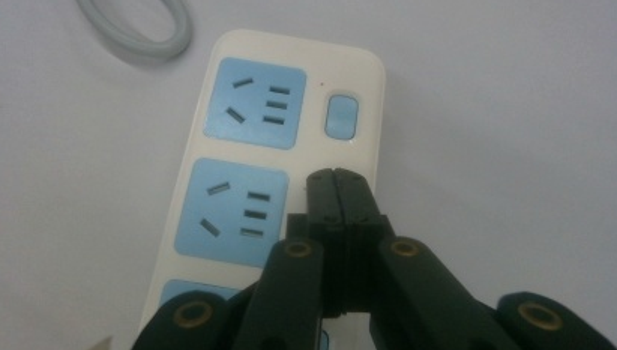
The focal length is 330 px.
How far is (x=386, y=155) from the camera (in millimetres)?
154

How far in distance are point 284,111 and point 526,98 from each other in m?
0.13

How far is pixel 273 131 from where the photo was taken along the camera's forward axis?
121 millimetres

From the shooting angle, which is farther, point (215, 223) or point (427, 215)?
point (427, 215)

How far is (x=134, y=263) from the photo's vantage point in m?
0.13

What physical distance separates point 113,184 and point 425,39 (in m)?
0.17

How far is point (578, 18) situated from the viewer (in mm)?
181

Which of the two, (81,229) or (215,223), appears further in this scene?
(81,229)

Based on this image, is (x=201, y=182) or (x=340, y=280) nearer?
(x=340, y=280)

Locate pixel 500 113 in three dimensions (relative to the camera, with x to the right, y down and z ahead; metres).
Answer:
(0.096, -0.031, 0.163)

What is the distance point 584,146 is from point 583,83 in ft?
0.12

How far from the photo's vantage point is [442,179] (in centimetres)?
15.3

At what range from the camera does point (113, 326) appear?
128 mm

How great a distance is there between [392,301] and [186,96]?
132mm

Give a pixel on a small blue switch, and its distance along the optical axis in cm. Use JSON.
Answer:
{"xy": [343, 116], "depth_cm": 12.5}

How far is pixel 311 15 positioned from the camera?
17.0 centimetres

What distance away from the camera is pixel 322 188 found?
8.9 centimetres

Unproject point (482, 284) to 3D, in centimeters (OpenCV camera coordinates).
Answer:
(7.6, 4.8, 14.2)
